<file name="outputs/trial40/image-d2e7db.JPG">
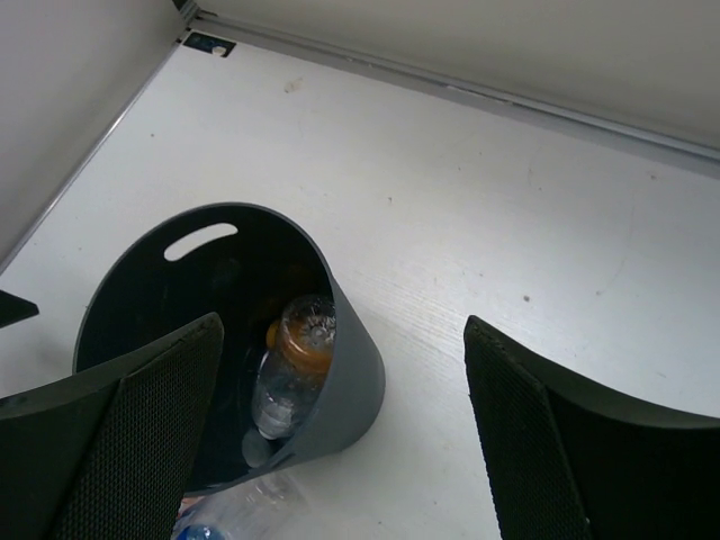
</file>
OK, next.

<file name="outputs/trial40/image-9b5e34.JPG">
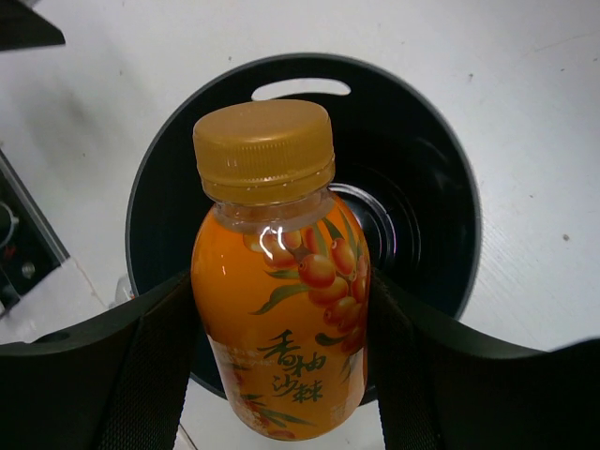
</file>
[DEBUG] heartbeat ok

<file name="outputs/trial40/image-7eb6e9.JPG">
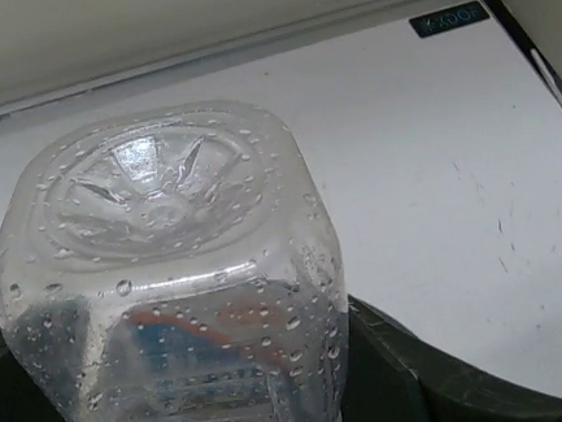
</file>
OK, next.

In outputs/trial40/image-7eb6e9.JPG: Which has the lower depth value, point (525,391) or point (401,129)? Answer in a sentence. The nearer one is point (525,391).
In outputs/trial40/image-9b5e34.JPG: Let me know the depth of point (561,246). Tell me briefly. Somewhere near 15.3 in.
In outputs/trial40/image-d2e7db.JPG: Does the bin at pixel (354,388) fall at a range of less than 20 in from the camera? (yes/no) yes
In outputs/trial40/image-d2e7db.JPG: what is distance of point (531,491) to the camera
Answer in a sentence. That's 3.5 in.
